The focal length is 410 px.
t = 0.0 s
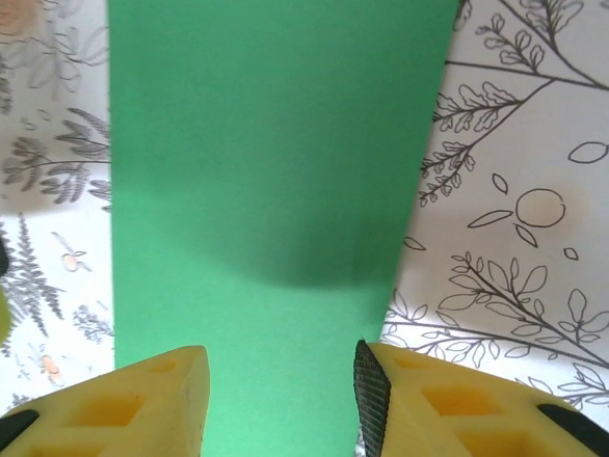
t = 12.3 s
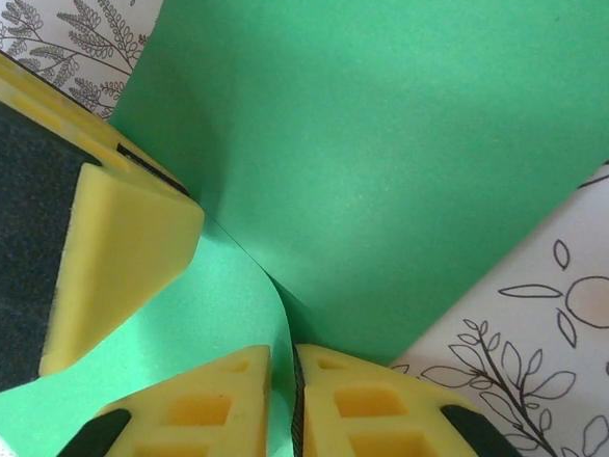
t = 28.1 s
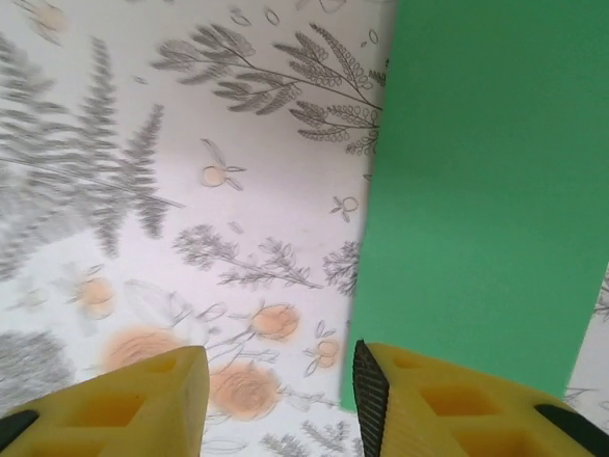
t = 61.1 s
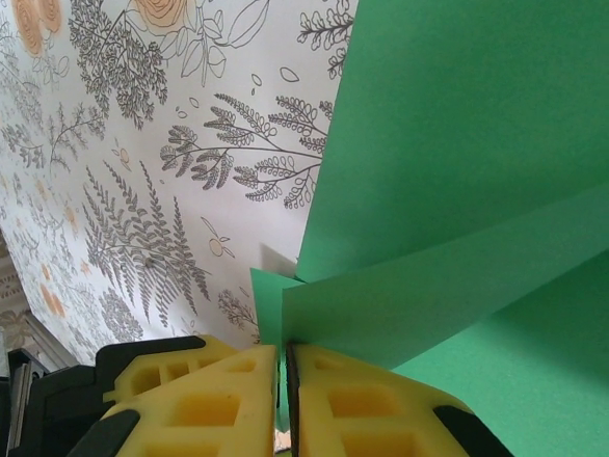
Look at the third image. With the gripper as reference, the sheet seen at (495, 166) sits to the right.
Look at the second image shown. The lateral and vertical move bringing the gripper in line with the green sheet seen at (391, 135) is 2 centimeters right and 5 centimeters up.
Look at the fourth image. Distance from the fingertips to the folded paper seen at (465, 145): 6 centimeters.
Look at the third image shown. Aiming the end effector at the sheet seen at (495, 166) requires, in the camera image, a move up.
